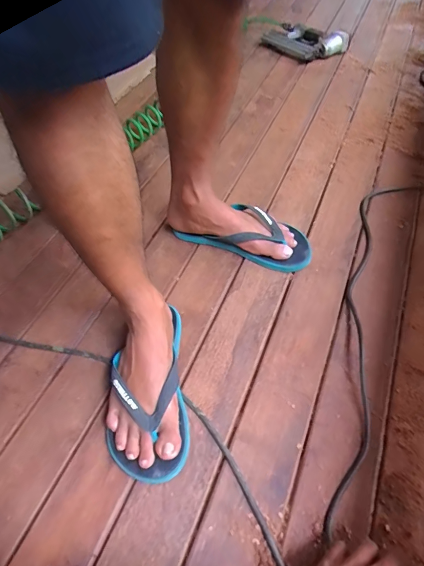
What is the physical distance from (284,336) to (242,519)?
255mm

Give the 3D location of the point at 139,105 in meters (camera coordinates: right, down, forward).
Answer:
(-0.203, -0.499, 1.102)

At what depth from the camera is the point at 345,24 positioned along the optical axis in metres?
1.36

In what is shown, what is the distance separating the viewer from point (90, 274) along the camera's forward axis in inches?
27.25

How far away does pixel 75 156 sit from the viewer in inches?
12.16

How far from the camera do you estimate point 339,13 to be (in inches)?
56.69

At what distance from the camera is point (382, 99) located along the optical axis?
1.03 metres

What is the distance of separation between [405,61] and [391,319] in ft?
3.04

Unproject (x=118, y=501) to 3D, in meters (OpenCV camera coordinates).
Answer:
(-0.113, 0.266, 0.476)

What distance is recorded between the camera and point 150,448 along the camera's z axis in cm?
48.6

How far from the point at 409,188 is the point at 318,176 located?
18.4cm

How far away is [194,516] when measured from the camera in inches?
18.15

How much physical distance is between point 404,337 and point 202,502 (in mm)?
372

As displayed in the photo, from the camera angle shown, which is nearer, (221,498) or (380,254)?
(221,498)

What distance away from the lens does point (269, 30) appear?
51.42 inches

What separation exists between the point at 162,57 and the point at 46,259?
44.4 centimetres

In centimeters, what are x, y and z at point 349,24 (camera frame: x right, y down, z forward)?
(47.7, -89.6, 135.6)

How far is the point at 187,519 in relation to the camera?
1.508 ft

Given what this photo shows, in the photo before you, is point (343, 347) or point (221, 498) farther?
point (343, 347)

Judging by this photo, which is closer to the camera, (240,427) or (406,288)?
(240,427)

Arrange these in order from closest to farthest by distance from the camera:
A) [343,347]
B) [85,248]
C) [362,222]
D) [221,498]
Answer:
[85,248]
[221,498]
[343,347]
[362,222]

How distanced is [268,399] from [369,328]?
19.5cm

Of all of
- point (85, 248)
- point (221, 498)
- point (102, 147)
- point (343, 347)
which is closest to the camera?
point (102, 147)
